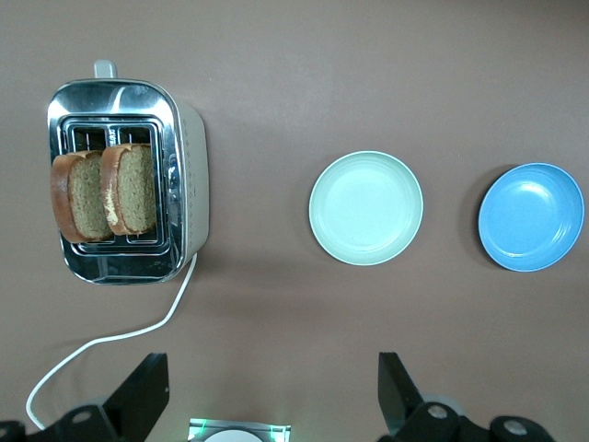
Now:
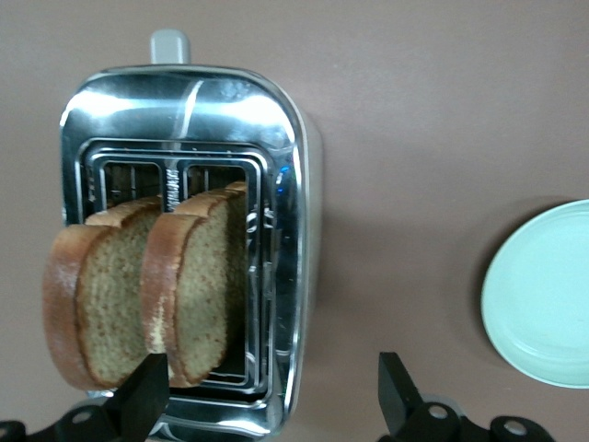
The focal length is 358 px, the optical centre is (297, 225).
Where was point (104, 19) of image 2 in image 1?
[53, 49]
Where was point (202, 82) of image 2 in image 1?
[124, 87]
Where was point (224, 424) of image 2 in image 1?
[147, 267]
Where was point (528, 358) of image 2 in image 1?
[344, 253]
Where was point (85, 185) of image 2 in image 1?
[62, 140]
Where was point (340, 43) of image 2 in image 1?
[212, 66]
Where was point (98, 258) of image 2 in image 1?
[76, 169]
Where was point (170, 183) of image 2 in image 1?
[111, 136]
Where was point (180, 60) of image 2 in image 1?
[111, 76]
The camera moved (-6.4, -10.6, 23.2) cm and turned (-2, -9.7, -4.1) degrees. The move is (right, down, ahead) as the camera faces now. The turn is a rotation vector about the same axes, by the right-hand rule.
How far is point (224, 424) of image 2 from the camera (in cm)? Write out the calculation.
In image 1: (147, 267)
Lens distortion: small
With the camera's turn undone = (147, 267) rotated by (2, 9.7, 4.1) degrees = (212, 244)
Shift in y = 244 - 424 = -180 px
Pixels from centre = 244 - 225 = 19 px
Depth = (focal length * move down - pixels from centre * move ahead) / shift = (358 * (-10.6) - 19 * 23.2) / (-180) = (-3794.8 - 440.8) / (-180) = -4235.6 / (-180) = 23.5 cm
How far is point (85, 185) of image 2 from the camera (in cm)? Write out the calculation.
In image 1: (62, 140)
Lens distortion: small
With the camera's turn undone = (62, 140) rotated by (2, 9.7, 4.1) degrees = (145, 121)
Shift in y = 121 - 185 = -64 px
Pixels from centre = 121 - 225 = -104 px
Depth = (focal length * move down - pixels from centre * move ahead) / shift = (358 * (-10.6) - (-104) * 23.2) / (-64) = (-3794.8 - (-2412.8)) / (-64) = -1382 / (-64) = 21.6 cm
